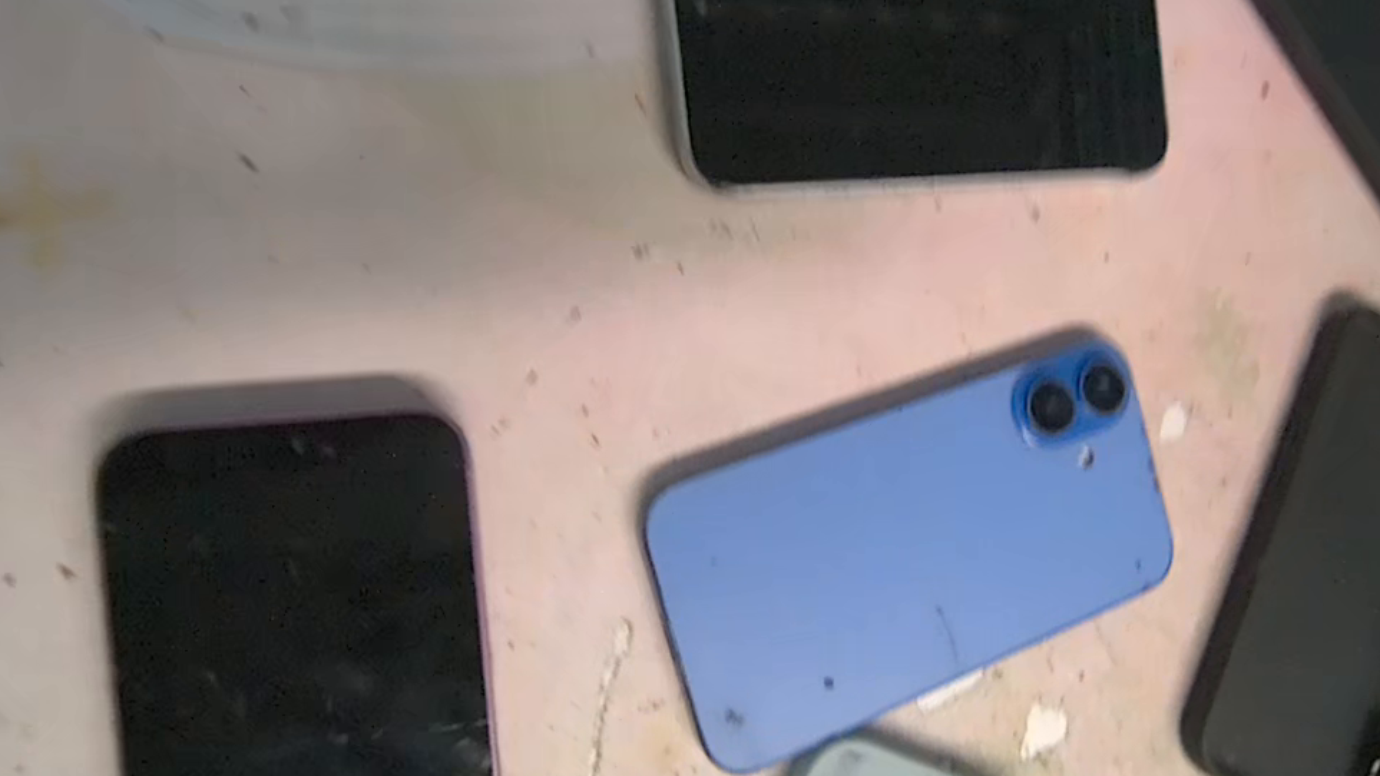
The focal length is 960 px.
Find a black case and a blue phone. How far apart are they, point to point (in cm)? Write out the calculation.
Black case: at (1346, 554), depth ≈ 31.5 cm
Blue phone: at (887, 543), depth ≈ 25.7 cm
Difference across the image ≈ 15.5 cm
Depth difference = 31.5 - 25.7 = 5.8 cm
Total distance = √(difference across the image² + depth difference²) = √(15.5² + 5.8²) = 16.5 cm
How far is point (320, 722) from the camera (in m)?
0.207
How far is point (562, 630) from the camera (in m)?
0.234
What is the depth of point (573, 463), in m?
0.236
